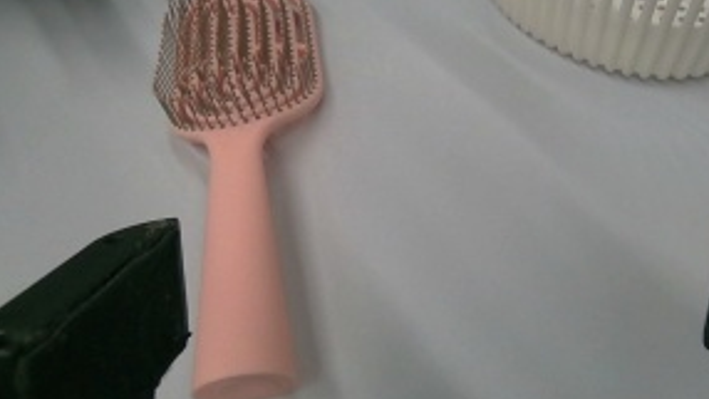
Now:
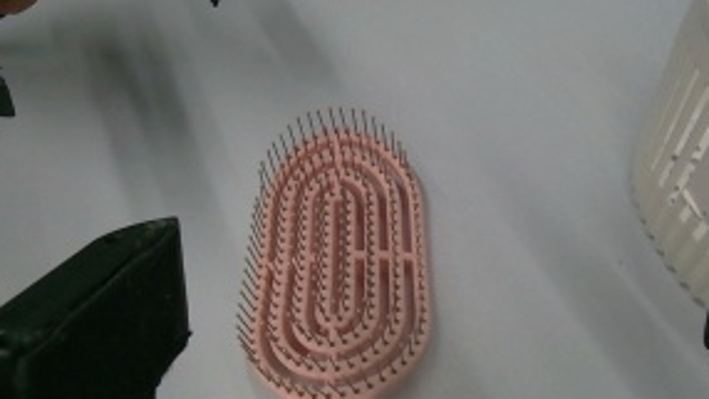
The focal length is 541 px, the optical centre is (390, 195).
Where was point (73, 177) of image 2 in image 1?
[5, 50]
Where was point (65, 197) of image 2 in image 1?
[0, 64]
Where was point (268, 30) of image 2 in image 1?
out of view
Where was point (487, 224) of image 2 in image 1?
[369, 23]
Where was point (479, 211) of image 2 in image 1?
[363, 17]
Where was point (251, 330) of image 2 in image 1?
[171, 112]
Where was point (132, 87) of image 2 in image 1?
out of view
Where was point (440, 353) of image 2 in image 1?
[334, 108]
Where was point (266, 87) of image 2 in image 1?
out of view
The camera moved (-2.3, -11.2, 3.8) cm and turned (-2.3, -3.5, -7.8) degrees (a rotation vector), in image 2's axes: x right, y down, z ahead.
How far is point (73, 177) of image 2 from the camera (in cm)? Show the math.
Match in image 1: (5, 50)
Lens distortion: small
Without the rotation = (5, 50) rotated by (2.3, 3.5, 7.8) degrees = (72, -15)
Shift in y = -15 - 177 = -192 px
Pixels from centre = -15 - 195 = -210 px
Depth = (focal length × move down - pixels from centre × move ahead) / shift = (541 × (-11.2) - (-210) × 3.8) / (-192) = (-6059.2 - (-798)) / (-192) = -5261.2 / (-192) = 27.4 cm
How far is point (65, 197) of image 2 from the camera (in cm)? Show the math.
Match in image 1: (0, 64)
Lens distortion: small
Without the rotation = (0, 64) rotated by (2.3, 3.5, 7.8) degrees = (66, -2)
Shift in y = -2 - 197 = -199 px
Pixels from centre = -2 - 195 = -197 px
Depth = (focal length × move down - pixels from centre × move ahead) / shift = (541 × (-11.2) - (-197) × 3.8) / (-199) = (-6059.2 - (-748.6)) / (-199) = -5310.6 / (-199) = 26.7 cm
